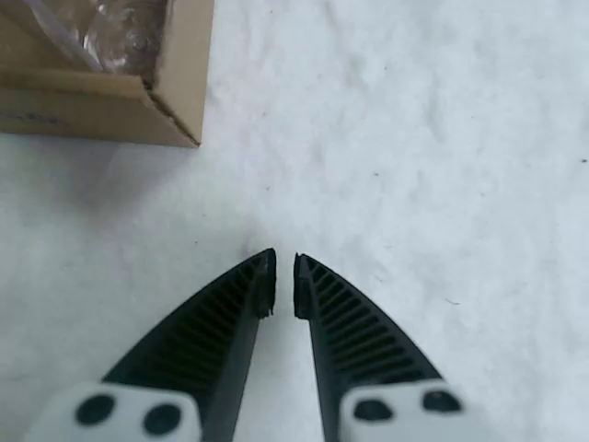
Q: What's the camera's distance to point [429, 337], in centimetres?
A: 17.1 centimetres
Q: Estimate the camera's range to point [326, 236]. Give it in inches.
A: 6.7 inches
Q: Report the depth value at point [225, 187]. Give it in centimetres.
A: 16.9 centimetres
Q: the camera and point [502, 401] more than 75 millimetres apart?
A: yes
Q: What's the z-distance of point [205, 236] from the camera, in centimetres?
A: 16.6 centimetres
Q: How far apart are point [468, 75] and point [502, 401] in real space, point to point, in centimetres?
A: 13.9 centimetres
